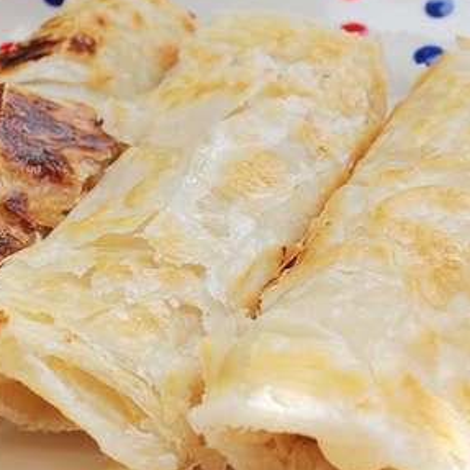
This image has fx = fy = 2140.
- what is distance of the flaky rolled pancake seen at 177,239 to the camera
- Approximately 21.0 inches
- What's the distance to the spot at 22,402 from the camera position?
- Approximately 20.7 inches
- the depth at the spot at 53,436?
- Approximately 20.7 inches
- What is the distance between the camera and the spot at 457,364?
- Approximately 19.7 inches
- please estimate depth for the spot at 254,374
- Approximately 19.3 inches
